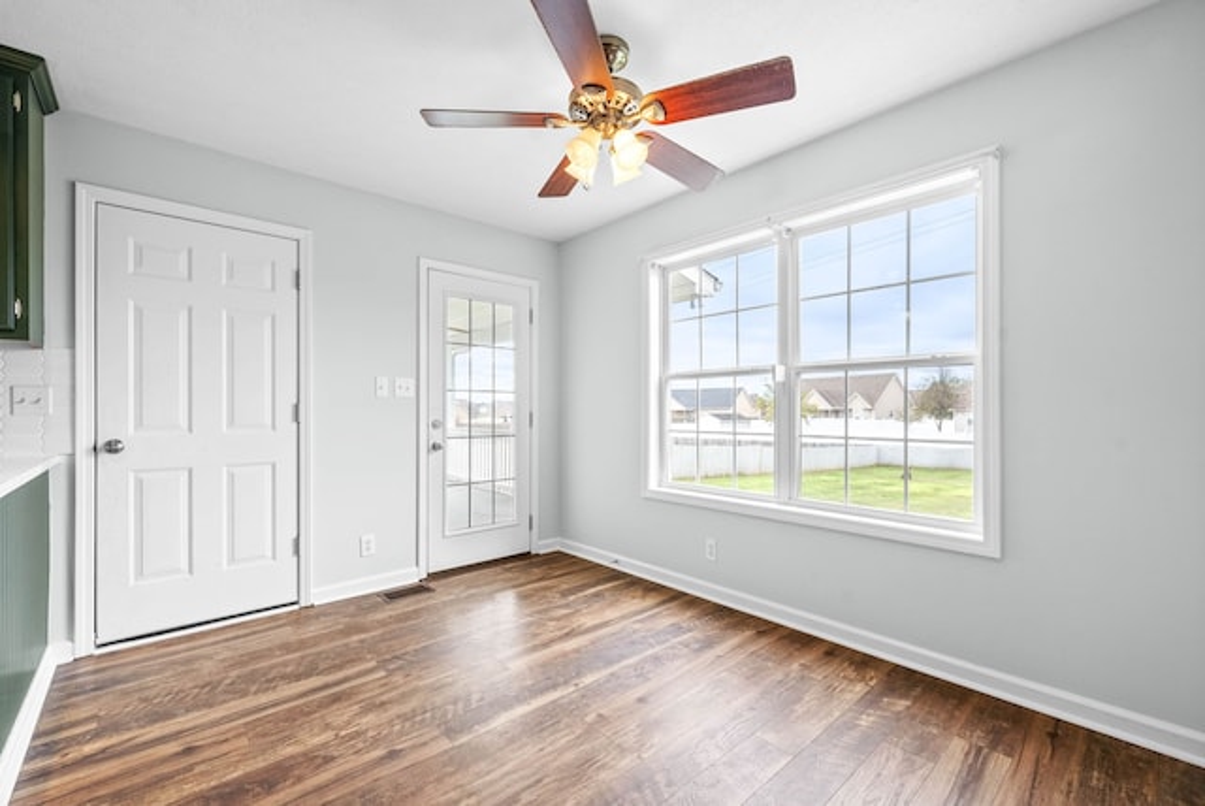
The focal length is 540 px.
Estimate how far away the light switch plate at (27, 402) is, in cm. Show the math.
Opposite edges: (8, 400), (51, 400)
Physical size ≈ 19.0 cm
Size in the image = 51 - 8 = 43 px
Distance = focal length * physical size / size in the image = 540 * 19.0 / 43 = 238.6 cm
